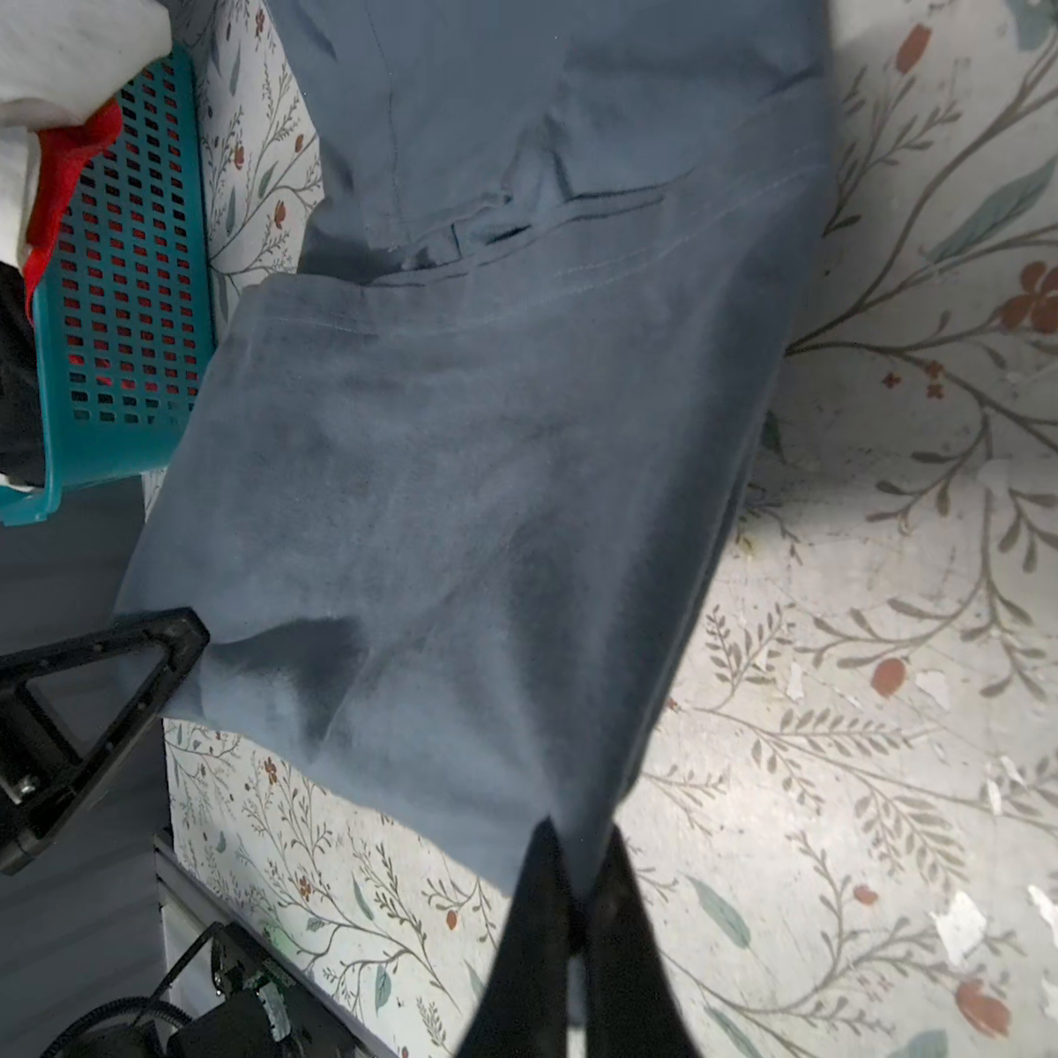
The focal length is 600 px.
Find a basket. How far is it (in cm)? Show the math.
Pixel: (121, 306)
Opposite edges: (86, 485), (186, 52)
Apparent size = √((186 − 86)² + (485 − 52)²) = 444 px
Physical size ≈ 30.0 cm
Depth = focal length × physical size ÷ apparent size = 600 × 30.0 ÷ 444 = 40.5 cm
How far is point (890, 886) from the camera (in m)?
0.164
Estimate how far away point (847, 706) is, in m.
0.168
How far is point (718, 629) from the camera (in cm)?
19.3
